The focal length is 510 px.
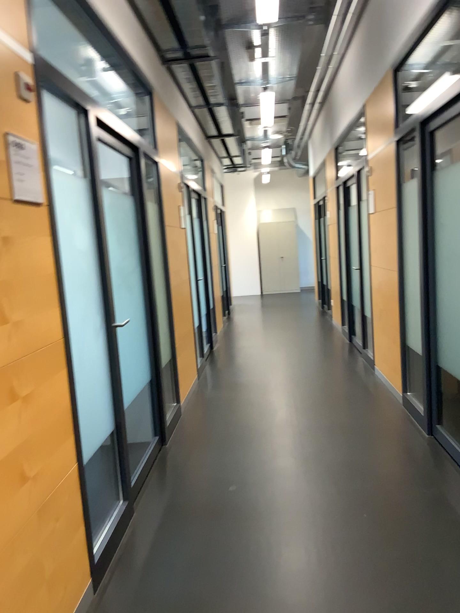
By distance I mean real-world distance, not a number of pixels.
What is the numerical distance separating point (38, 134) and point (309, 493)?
2194 millimetres

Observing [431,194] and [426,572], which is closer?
[426,572]

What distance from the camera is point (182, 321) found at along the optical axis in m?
4.33

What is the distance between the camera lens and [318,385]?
4.73 meters

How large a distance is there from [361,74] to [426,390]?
278cm

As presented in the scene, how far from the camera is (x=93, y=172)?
2.55m

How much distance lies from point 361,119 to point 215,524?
11.8ft

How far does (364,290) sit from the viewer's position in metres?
4.98

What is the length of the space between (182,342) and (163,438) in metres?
0.98

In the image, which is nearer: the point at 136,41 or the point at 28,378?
the point at 28,378

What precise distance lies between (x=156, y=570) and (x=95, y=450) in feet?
1.89

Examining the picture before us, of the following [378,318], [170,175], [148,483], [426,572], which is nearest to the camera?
[426,572]

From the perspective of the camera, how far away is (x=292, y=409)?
416 centimetres

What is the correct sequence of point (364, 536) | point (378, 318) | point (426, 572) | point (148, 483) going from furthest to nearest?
point (378, 318)
point (148, 483)
point (364, 536)
point (426, 572)

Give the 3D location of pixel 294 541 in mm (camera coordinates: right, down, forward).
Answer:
(293, 1087, 2346)

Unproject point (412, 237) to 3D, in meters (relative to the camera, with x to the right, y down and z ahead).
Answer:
(1.18, -0.44, 3.34)

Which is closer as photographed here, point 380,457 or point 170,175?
point 380,457

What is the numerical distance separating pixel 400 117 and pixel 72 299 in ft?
8.05

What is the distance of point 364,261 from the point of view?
4.91 metres

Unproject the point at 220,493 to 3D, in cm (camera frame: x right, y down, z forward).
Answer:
(-6, 105, 285)

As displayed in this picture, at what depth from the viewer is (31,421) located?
1.66 metres

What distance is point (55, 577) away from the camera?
1.78 metres

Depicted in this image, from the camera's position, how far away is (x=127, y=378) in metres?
3.18
